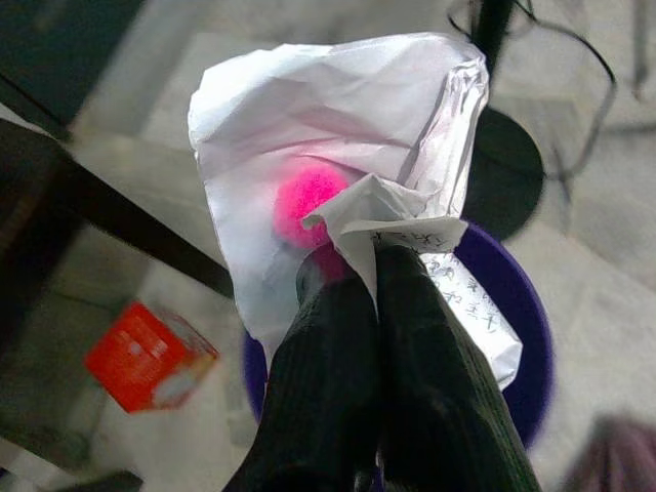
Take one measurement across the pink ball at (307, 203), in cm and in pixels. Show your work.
True size: about 2.3 cm
Edges: (293, 244), (322, 162)
Size in the image = sqrt((322 - 293)^2 + (244 - 162)^2) = 87 px
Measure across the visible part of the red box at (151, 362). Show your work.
True size: about 15.5 cm
Edges: (111, 328), (189, 394)
Size in the image = sqrt((189 - 111)^2 + (394 - 328)^2) = 102 px
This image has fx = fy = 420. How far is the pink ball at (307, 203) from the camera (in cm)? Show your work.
Depth = focal length * true size / size in the image = 420 * 2.3 / 87 = 11.1 cm
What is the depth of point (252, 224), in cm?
10.7
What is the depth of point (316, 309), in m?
0.062
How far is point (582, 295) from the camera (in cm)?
60.8
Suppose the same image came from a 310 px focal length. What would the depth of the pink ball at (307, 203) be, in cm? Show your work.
Depth = focal length * true size / size in the image = 310 * 2.3 / 87 = 8.2 cm
